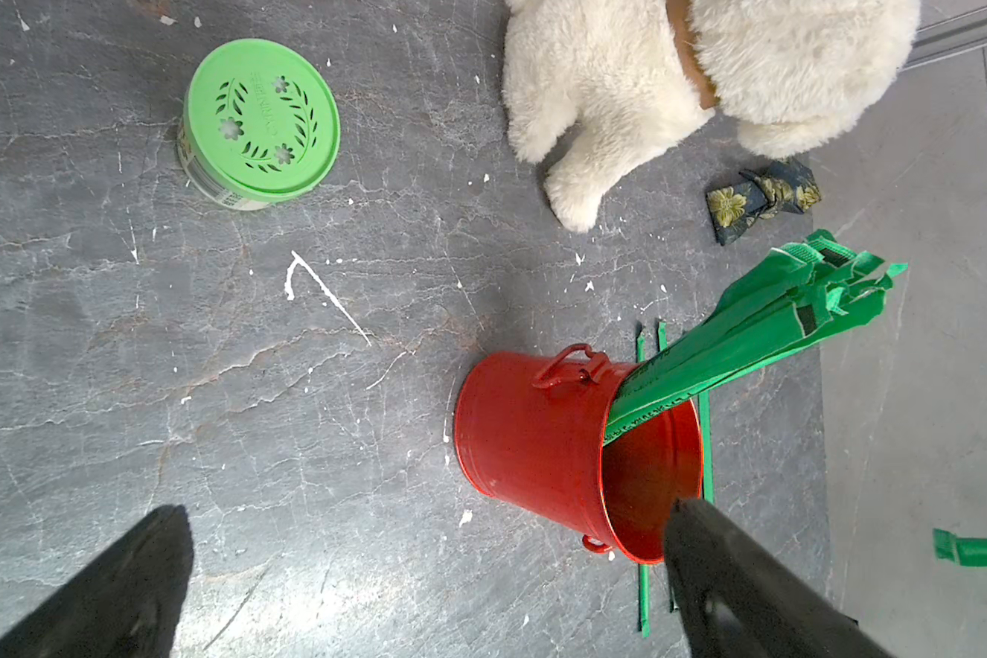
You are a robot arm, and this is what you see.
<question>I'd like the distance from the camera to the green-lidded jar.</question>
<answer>22.1 cm</answer>
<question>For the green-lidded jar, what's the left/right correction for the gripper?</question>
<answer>7.4 cm left</answer>
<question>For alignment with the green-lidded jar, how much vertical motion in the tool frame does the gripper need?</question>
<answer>3.6 cm up</answer>
